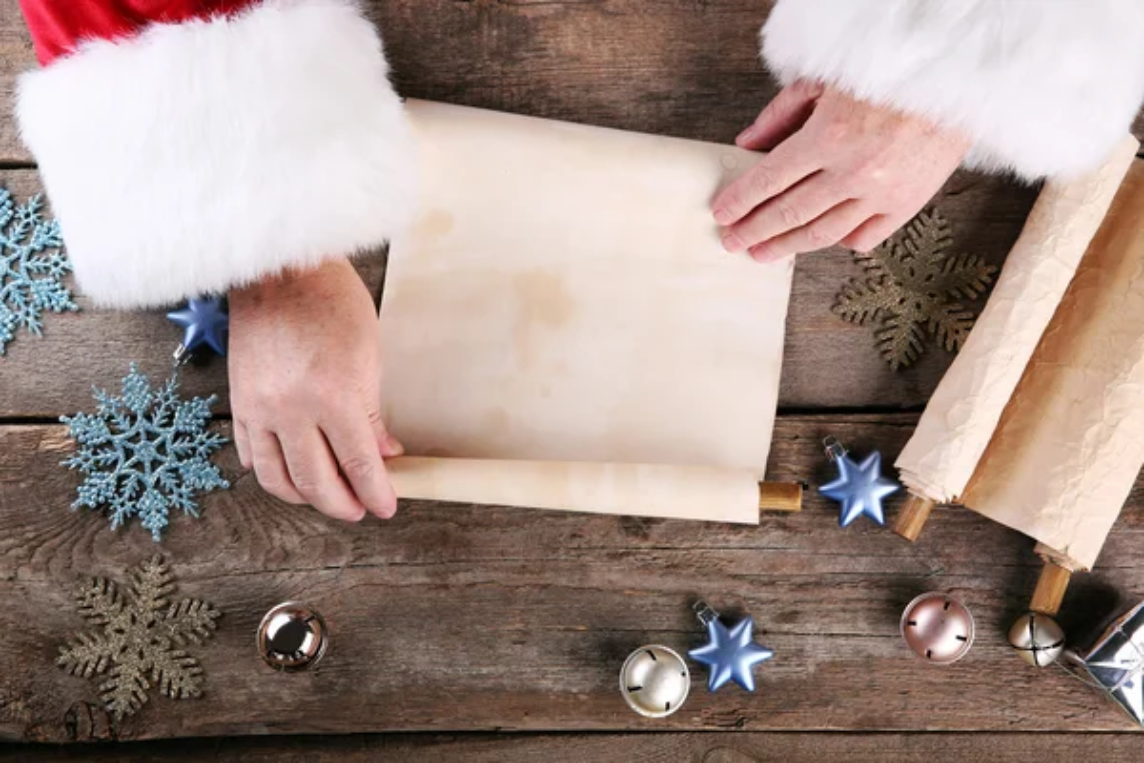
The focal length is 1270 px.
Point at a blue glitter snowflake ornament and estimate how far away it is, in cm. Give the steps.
Position in the image: (145, 453)
Endpoints: (81, 485), (220, 435)
Size in the image = sqrt((220 - 81)^2 + (485 - 435)^2) = 148 px
Physical size ≈ 9.3 cm
Depth = focal length * physical size / size in the image = 1270 * 9.3 / 148 = 79.8 cm
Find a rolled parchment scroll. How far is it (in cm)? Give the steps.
Position in the image: (595, 487)
Endpoints: (389, 475), (797, 498)
Size in the image = sqrt((797 - 389)^2 + (498 - 475)^2) = 409 px
Physical size ≈ 24.1 cm
Depth = focal length * physical size / size in the image = 1270 * 24.1 / 409 = 74.8 cm
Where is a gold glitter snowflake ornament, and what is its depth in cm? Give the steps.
Position in the image: (916, 290)
Endpoints: (874, 330), (971, 254)
Size in the image = sqrt((971 - 874)^2 + (330 - 254)^2) = 123 px
Physical size ≈ 7.9 cm
Depth = focal length * physical size / size in the image = 1270 * 7.9 / 123 = 81.6 cm
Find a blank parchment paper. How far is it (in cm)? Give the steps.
Position in the image: (578, 300)
Endpoints: (414, 227), (776, 391)
Size in the image = sqrt((776 - 414)^2 + (391 - 227)^2) = 397 px
Physical size ≈ 24.7 cm
Depth = focal length * physical size / size in the image = 1270 * 24.7 / 397 = 79.0 cm
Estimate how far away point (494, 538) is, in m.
0.80
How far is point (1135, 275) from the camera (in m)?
0.75
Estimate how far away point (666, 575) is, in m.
0.80
